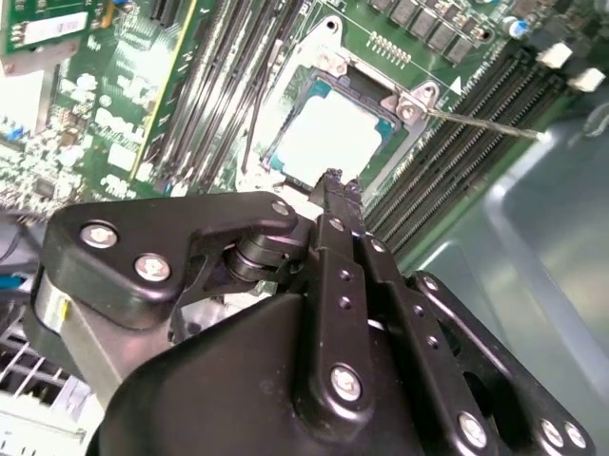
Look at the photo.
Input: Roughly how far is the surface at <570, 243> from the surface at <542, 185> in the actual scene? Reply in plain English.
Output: In the real scene, the surface at <570, 243> and the surface at <542, 185> are separated by 39 millimetres, point to point.
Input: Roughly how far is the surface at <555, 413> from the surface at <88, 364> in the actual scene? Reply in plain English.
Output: In the real scene, the surface at <555, 413> and the surface at <88, 364> are separated by 98 millimetres, point to point.
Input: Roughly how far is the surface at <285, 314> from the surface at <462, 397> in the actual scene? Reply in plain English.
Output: In the real scene, the surface at <285, 314> and the surface at <462, 397> are separated by 38 millimetres, point to point.
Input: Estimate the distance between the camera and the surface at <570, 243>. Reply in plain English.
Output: The depth of the surface at <570, 243> is 155 millimetres.
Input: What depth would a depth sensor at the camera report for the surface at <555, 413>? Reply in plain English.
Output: The surface at <555, 413> sits 84 millimetres from the camera.
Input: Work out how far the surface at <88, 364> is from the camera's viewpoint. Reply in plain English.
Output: From the viewpoint of this photo, the surface at <88, 364> is 67 millimetres away.
